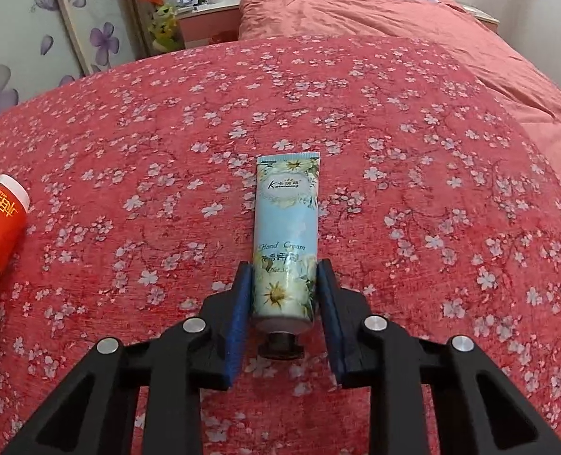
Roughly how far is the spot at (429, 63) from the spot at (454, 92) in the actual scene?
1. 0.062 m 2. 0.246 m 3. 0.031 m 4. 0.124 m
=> 1
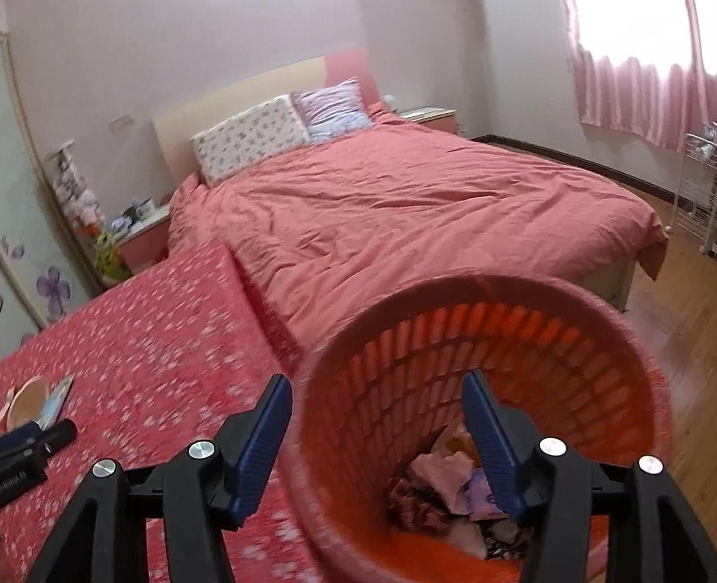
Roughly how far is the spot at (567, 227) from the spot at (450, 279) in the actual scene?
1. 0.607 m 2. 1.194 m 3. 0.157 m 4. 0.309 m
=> 1
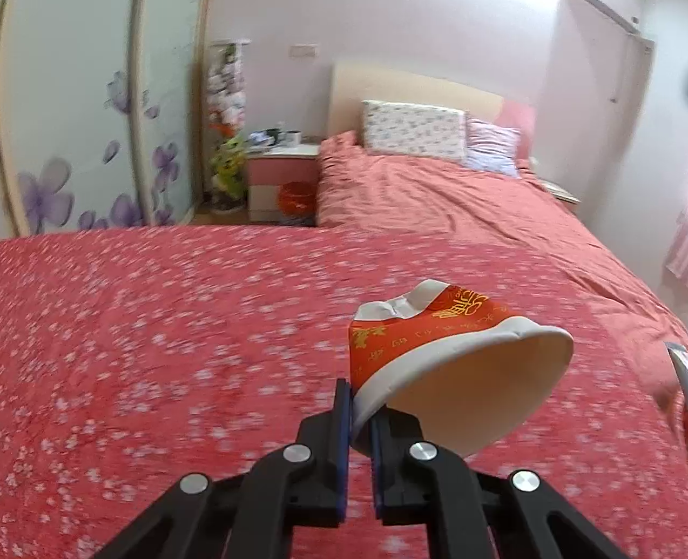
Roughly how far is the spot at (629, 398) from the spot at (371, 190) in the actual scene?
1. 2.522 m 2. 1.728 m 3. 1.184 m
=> 3
